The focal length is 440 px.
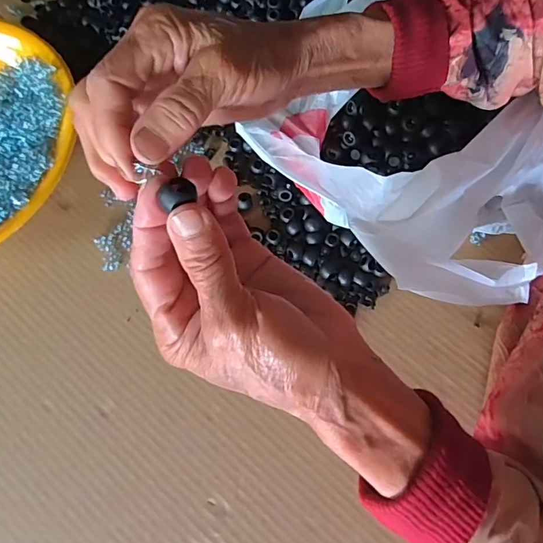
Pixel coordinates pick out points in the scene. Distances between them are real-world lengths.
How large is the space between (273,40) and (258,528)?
0.337 m

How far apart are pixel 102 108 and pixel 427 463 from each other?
0.732 ft

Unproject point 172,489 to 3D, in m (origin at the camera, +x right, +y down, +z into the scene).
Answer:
(-0.070, 0.155, 0.372)

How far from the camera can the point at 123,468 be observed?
377 millimetres

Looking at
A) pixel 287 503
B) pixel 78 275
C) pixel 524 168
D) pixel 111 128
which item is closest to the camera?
pixel 111 128

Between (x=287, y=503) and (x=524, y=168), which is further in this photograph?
(x=287, y=503)

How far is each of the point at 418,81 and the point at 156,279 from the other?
0.652ft

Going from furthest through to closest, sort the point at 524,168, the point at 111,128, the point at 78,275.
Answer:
the point at 78,275 → the point at 524,168 → the point at 111,128

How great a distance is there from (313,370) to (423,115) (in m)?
0.228

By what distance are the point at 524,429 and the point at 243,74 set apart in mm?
268

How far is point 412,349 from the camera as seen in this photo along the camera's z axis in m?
0.377

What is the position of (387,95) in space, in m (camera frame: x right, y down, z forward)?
(0.078, -0.118, 0.274)

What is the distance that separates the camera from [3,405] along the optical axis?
0.393 metres

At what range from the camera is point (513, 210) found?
319mm

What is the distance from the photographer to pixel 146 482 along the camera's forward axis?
374mm

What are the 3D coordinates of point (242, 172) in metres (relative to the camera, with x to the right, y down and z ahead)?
(-0.025, -0.096, 0.408)

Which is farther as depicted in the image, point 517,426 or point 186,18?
point 517,426

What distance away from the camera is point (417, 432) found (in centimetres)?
23.4

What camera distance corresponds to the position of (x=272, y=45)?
0.205 m

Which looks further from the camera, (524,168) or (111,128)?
(524,168)

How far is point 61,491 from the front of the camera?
378 millimetres

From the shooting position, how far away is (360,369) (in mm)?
217

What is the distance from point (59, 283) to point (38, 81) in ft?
0.607
